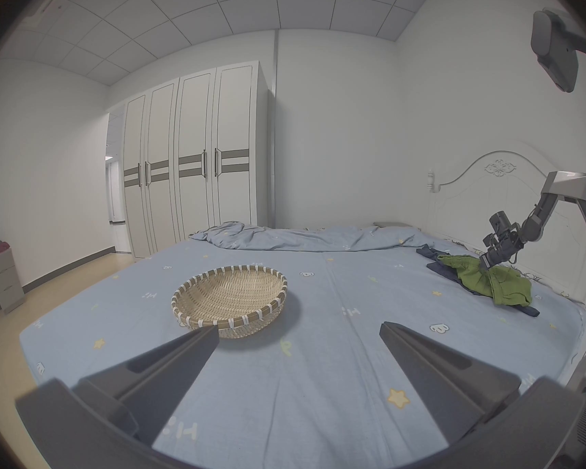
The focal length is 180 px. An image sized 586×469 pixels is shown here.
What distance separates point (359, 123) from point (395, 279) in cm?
179.7

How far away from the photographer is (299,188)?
1875 millimetres

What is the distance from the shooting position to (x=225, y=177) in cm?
138.7

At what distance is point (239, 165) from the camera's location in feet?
4.474

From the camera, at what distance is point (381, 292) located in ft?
1.631

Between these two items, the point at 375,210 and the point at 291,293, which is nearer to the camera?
the point at 291,293

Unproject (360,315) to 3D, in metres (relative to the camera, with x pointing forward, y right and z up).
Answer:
(0.398, 0.168, -0.201)

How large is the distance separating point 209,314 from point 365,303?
16.22 inches

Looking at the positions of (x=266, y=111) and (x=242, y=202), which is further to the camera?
(x=266, y=111)

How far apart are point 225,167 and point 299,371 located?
4.851ft

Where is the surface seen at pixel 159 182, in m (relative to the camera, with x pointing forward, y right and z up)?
(1.408, -1.257, 0.496)

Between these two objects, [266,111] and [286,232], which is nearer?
[286,232]

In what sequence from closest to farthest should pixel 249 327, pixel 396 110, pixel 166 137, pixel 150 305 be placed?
1. pixel 249 327
2. pixel 150 305
3. pixel 166 137
4. pixel 396 110

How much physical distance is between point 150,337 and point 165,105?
76.78 inches

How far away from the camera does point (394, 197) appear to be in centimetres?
183.4

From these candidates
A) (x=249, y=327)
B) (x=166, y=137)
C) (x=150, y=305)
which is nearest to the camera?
(x=249, y=327)

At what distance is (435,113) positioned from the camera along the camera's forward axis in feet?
3.606

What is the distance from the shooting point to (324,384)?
0.225 meters

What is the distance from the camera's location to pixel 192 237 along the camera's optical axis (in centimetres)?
119.1

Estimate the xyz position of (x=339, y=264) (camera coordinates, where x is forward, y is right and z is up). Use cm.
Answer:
(73.0, 19.6, -12.6)

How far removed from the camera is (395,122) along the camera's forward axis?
5.359 feet

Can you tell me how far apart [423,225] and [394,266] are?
1064 mm

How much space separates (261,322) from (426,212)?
1681mm
